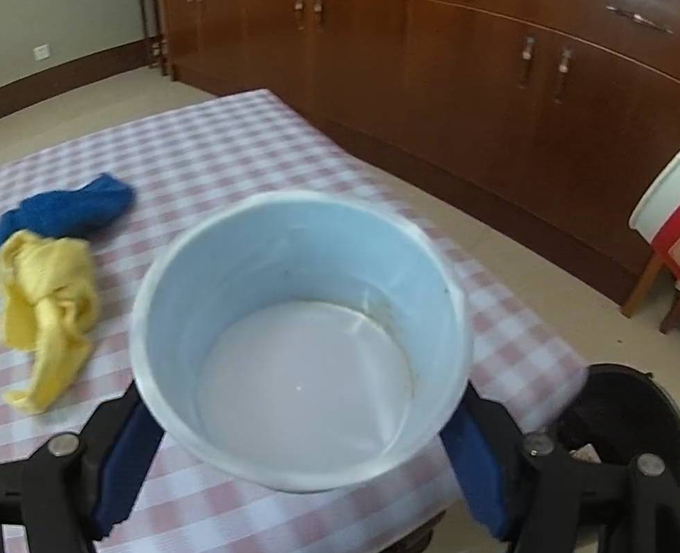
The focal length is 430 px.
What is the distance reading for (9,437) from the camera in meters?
0.172

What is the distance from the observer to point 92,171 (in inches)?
15.03

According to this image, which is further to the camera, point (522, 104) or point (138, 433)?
point (522, 104)

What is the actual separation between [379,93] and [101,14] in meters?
1.985

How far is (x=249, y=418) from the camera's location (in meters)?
0.117

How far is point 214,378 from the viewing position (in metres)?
0.123

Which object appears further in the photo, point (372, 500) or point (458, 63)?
point (458, 63)

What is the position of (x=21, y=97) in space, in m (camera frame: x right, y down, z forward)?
(-1.862, -1.038, 1.803)

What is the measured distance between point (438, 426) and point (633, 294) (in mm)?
1030

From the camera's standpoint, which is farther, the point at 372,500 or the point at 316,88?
the point at 316,88

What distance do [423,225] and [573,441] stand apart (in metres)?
0.500

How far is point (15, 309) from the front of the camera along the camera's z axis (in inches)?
7.80

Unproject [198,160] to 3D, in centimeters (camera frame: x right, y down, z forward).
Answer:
(-14.0, -11.6, 39.5)

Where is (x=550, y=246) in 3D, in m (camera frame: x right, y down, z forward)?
(0.544, -0.068, 0.990)

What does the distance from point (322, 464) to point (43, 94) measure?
9.005 feet

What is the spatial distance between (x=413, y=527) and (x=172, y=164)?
14.77 inches

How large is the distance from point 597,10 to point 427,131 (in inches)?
22.75

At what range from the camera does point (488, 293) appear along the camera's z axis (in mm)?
271

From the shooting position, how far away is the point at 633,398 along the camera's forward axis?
0.485 m

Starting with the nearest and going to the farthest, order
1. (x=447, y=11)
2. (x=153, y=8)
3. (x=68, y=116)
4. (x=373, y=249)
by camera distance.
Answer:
(x=373, y=249) < (x=447, y=11) < (x=68, y=116) < (x=153, y=8)

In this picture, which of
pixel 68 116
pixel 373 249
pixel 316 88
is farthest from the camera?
pixel 68 116

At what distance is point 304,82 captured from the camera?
4.379ft

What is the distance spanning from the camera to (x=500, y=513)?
68mm
